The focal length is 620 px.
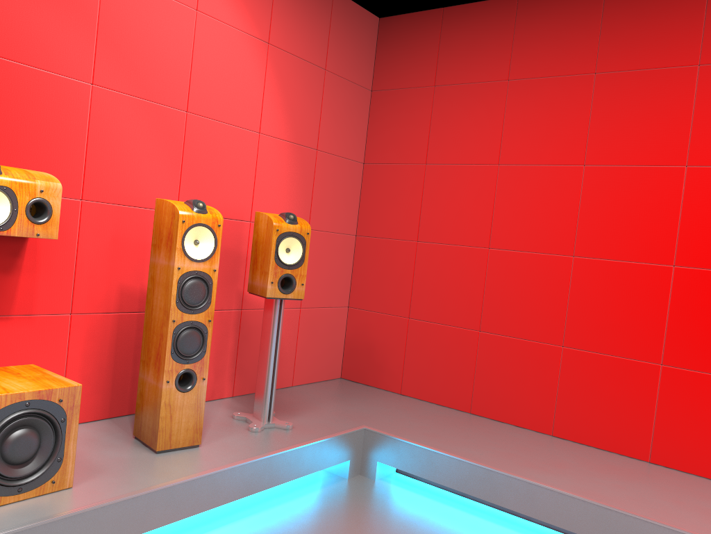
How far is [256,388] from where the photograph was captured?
3.09 meters

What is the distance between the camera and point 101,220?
2.76m

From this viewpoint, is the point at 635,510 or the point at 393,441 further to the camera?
the point at 393,441

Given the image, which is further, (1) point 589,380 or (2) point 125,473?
(1) point 589,380

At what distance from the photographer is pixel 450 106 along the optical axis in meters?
3.87

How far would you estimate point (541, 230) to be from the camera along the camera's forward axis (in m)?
3.49

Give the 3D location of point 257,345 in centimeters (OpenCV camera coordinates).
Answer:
(-58, 46, 362)

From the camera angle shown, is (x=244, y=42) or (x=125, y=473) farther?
(x=244, y=42)

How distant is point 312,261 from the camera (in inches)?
155

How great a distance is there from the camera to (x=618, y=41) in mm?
3279

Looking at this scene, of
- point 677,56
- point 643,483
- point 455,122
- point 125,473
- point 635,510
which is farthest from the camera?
point 455,122

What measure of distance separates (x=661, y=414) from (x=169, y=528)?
238 centimetres

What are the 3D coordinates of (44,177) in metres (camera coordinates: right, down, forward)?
(-1.18, -0.34, 2.34)

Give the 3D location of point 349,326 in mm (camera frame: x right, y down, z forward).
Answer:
(-41, 413, 4281)

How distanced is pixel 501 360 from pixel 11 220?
2.61 metres

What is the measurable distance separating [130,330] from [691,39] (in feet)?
10.2

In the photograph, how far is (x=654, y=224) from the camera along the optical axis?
3141 mm

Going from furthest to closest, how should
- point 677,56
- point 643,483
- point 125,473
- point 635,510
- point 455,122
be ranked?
point 455,122, point 677,56, point 643,483, point 635,510, point 125,473

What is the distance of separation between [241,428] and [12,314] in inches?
44.4

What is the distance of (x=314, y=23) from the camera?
12.2 feet

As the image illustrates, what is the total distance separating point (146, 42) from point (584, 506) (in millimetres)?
2788

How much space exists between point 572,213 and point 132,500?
2.58m

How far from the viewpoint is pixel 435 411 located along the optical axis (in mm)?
3665
